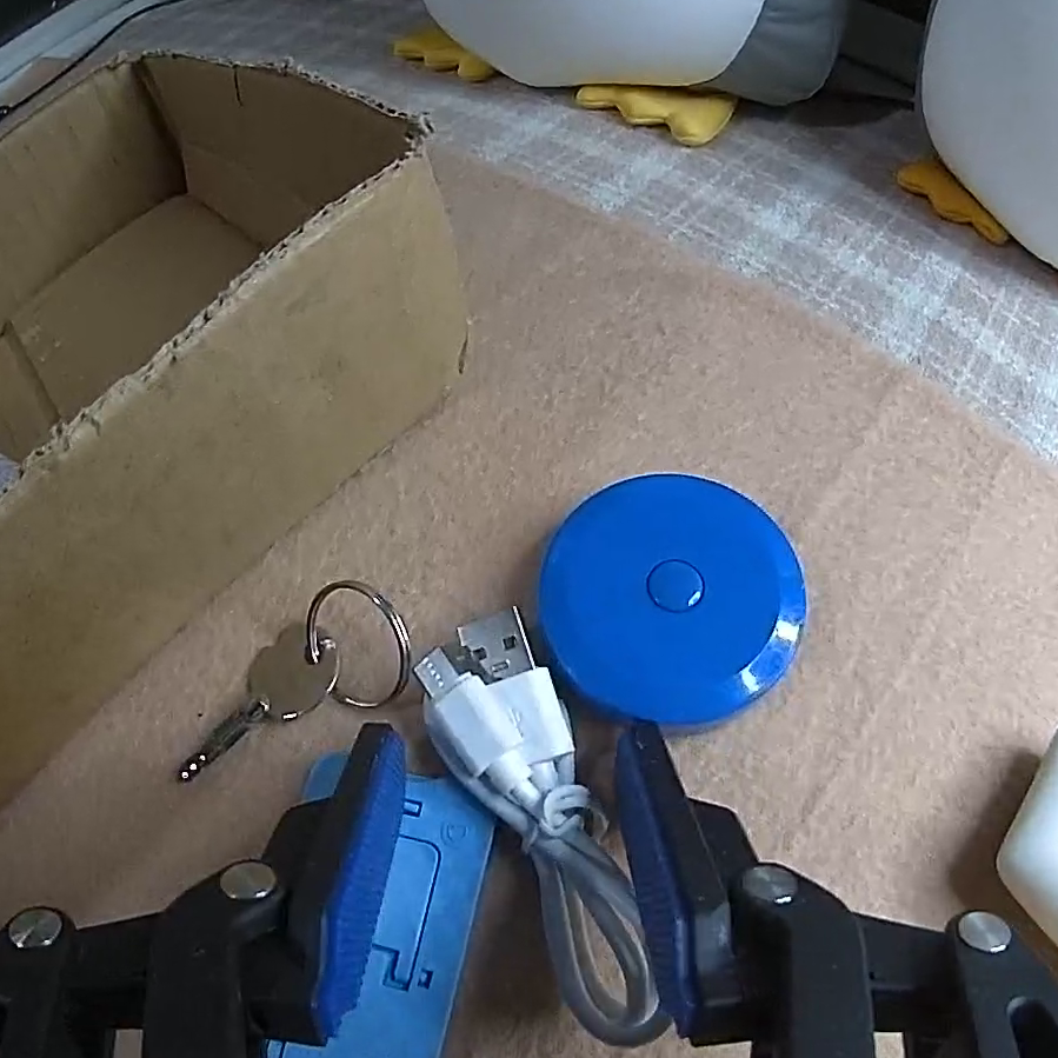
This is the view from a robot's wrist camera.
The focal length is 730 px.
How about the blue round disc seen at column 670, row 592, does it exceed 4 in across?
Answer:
no
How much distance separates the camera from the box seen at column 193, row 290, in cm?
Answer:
Looks like 19.0 cm.
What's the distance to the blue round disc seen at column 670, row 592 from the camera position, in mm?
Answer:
Around 128 mm.
